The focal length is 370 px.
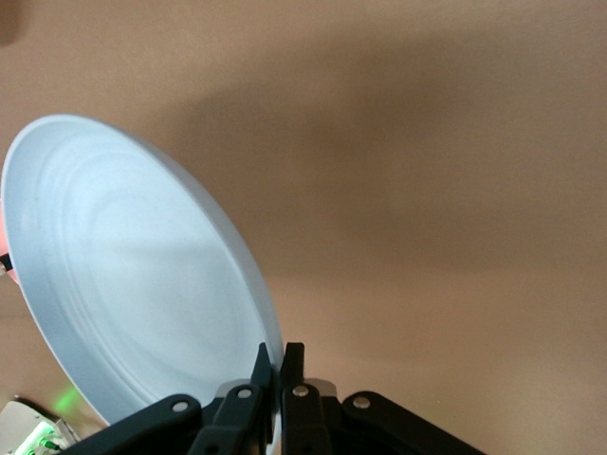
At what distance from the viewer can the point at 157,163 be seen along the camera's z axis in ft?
0.465

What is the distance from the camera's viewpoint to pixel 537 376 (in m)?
0.400

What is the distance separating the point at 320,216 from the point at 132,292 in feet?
0.686

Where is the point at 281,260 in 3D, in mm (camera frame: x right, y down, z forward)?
(-29, 37, 434)

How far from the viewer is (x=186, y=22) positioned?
329 millimetres

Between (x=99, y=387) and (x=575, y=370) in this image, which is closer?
(x=99, y=387)

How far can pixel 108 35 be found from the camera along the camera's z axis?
14.15 inches

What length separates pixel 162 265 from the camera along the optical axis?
0.207 m

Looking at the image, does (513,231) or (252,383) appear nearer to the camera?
(252,383)

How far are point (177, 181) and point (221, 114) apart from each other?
0.246 m

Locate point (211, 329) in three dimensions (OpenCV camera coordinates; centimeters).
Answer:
(-5.3, 5.7, 20.6)

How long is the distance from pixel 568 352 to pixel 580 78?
271 millimetres

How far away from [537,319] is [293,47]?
0.350 metres

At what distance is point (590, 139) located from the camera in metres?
0.276

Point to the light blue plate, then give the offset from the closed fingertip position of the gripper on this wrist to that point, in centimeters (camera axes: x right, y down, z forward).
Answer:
[133, 284], offset (-9.4, -2.6, 5.8)

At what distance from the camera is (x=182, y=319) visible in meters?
0.215

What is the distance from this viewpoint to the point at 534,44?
0.258 meters
